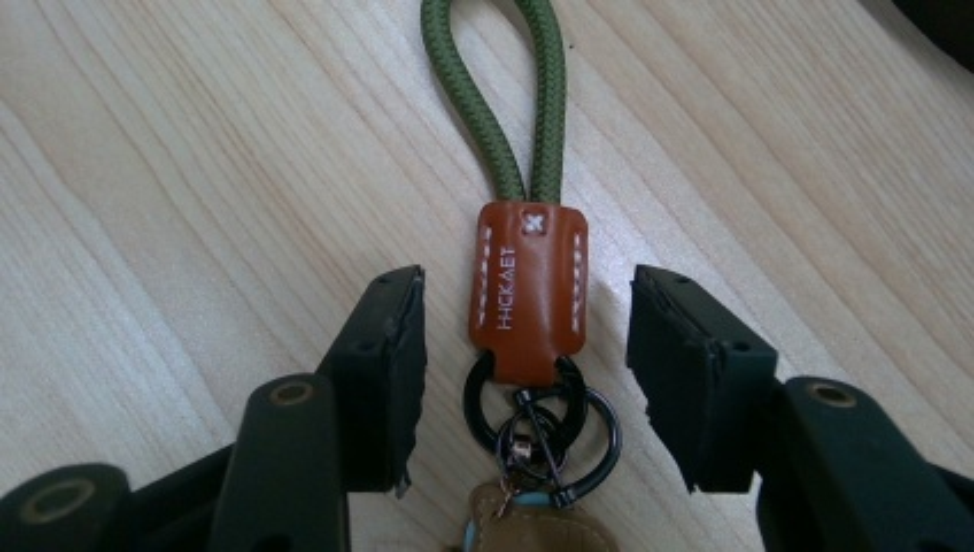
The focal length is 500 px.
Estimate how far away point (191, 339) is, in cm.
11.8
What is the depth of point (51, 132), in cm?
12.3
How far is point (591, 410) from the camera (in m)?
0.116
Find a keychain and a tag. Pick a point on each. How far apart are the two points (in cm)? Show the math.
Keychain: at (524, 323), depth ≈ 10.7 cm
Tag: at (531, 235), depth ≈ 10.9 cm
Offset in the image plane ≈ 1.9 cm
Depth offset = 10.9 − 10.7 = 0.2 cm
Total distance = √(offset in the image plane² + depth offset²) = √(1.9² + 0.2²) = 1.9 cm
